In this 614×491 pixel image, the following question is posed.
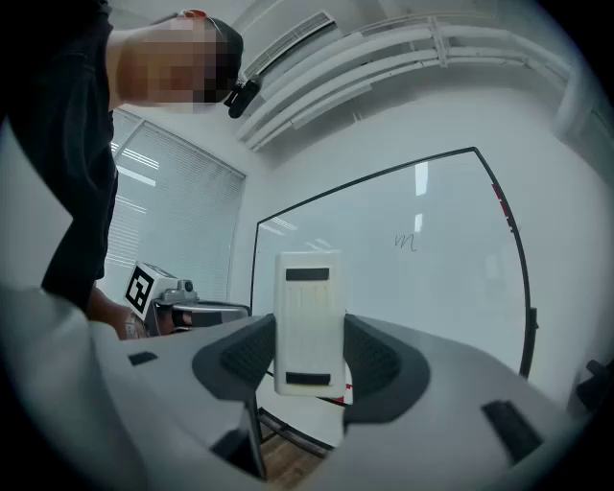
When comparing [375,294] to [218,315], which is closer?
[218,315]

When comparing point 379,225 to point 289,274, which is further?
point 379,225

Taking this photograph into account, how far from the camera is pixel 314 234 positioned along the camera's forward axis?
0.655 meters

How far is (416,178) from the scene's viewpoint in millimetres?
435

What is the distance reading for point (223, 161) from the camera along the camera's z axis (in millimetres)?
1145

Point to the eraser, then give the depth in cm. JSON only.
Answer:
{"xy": [309, 321], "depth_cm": 10.3}

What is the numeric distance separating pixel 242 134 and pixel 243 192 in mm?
659

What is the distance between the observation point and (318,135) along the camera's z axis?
134.2 cm

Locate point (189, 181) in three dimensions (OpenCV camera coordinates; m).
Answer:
(-0.946, -0.493, 0.915)

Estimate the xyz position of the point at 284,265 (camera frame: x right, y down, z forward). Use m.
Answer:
(-0.019, 0.018, 0.115)

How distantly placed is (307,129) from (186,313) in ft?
6.546

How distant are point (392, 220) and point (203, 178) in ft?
4.512

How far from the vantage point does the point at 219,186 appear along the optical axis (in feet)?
3.649

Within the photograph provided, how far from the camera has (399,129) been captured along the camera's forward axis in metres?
0.820

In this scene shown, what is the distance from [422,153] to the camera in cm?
70.0

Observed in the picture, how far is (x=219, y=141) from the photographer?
3.716 ft

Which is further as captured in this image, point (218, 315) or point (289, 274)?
point (218, 315)

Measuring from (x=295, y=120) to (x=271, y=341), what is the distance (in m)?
1.618
